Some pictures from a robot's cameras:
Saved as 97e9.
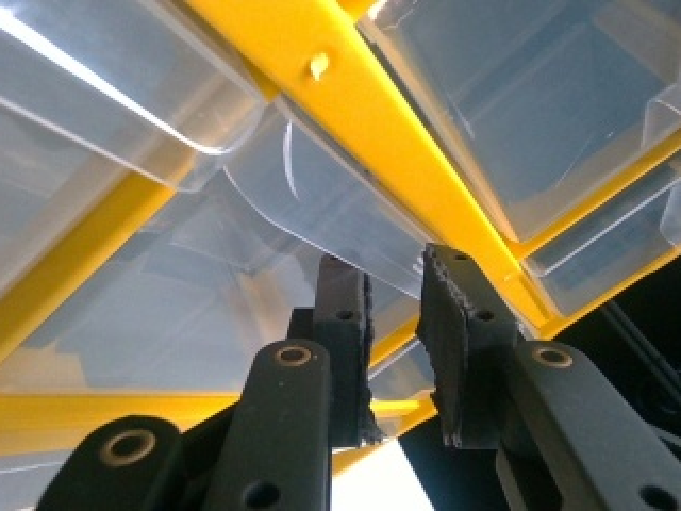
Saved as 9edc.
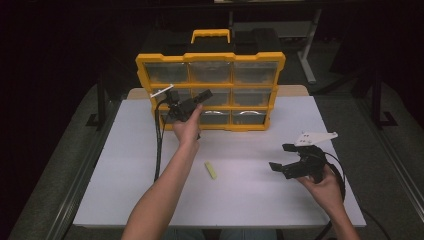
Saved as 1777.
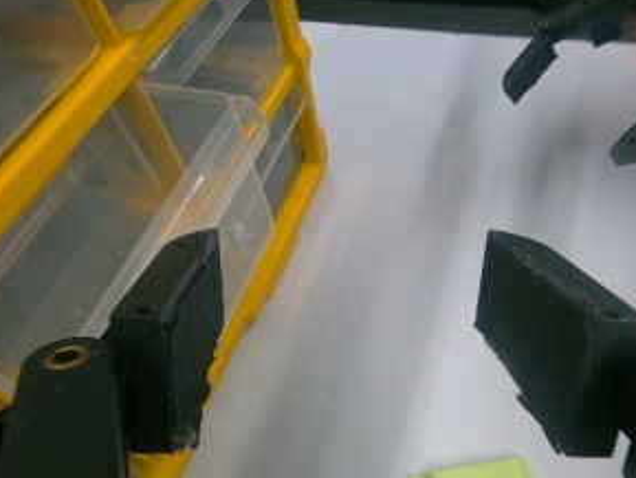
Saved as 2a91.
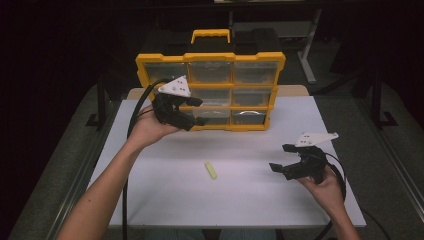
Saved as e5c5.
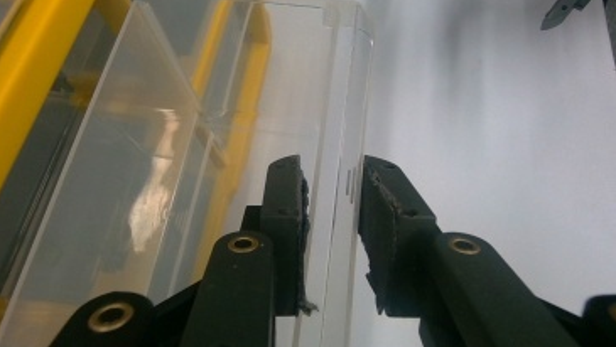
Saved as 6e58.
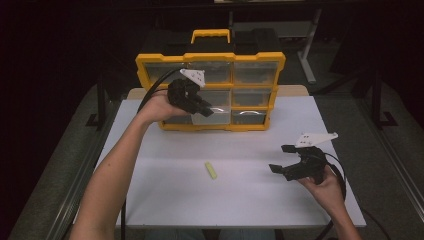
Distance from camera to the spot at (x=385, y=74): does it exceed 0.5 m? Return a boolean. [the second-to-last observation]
False

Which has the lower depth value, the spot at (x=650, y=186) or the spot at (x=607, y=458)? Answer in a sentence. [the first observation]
The nearer one is the spot at (x=607, y=458).

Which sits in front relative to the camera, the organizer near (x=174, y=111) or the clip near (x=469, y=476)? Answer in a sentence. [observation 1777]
That would be the organizer.

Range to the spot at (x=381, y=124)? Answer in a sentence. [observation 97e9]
I'd say 0.070 m.

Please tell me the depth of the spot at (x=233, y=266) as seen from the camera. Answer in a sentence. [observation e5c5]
I'd say 0.066 m.

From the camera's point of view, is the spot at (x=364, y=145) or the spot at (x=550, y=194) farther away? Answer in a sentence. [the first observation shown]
The spot at (x=550, y=194) is farther.

